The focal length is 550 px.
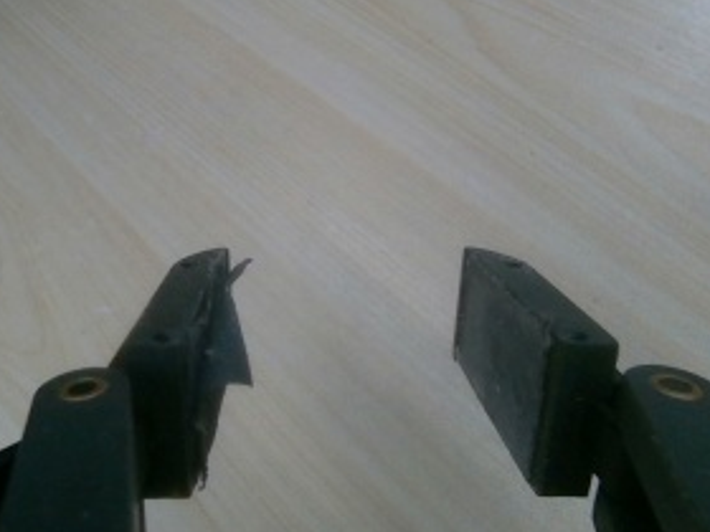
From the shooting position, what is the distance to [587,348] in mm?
75

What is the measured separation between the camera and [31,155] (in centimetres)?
19.9

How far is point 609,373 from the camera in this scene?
75 millimetres

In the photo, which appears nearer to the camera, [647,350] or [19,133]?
[647,350]

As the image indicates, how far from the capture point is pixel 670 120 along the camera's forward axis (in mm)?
191

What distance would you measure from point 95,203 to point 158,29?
0.285 feet

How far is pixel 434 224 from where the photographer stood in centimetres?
17.9

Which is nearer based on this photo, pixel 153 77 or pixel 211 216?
pixel 211 216

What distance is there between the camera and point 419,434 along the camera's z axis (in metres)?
0.153

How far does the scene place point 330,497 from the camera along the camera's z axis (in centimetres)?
14.6

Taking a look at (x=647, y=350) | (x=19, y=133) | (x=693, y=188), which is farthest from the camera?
(x=19, y=133)

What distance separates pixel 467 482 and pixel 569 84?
138 millimetres

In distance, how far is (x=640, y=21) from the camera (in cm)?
20.9

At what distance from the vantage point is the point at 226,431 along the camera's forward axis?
0.154 metres

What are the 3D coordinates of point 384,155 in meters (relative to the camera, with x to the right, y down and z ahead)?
(0.010, -0.038, 0.191)

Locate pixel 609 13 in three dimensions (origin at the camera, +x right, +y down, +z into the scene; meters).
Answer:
(0.094, -0.094, 0.212)

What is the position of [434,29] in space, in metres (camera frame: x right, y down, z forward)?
(0.030, -0.091, 0.214)

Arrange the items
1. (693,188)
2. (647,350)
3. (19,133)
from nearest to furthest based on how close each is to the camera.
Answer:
(647,350) < (693,188) < (19,133)

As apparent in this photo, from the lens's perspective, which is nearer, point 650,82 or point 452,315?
point 452,315

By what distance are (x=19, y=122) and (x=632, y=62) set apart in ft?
0.762

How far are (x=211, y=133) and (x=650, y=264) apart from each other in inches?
5.91

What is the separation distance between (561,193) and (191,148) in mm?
128

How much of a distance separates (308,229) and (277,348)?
4.1 cm
